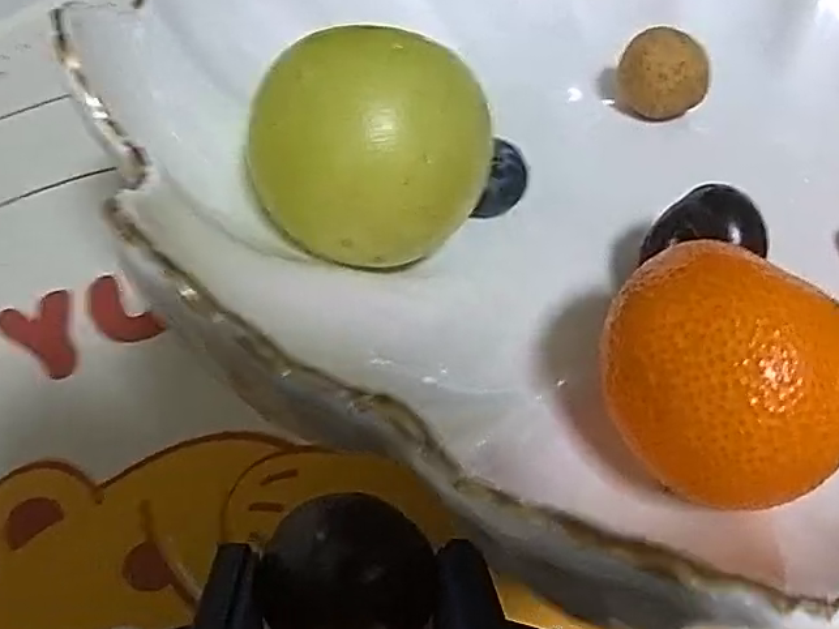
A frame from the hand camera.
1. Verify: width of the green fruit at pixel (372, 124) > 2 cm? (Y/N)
Y
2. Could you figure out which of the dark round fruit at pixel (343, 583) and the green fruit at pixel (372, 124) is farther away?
the green fruit
